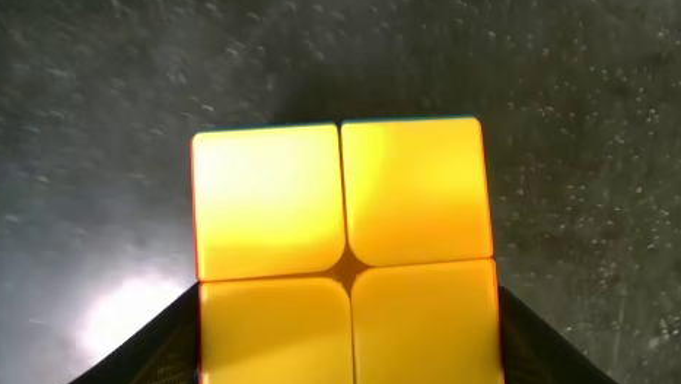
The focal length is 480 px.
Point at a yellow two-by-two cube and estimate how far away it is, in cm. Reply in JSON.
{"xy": [324, 199], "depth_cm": 8.4}
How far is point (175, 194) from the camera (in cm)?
13.3
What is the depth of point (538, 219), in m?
0.14
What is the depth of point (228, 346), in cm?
7.9
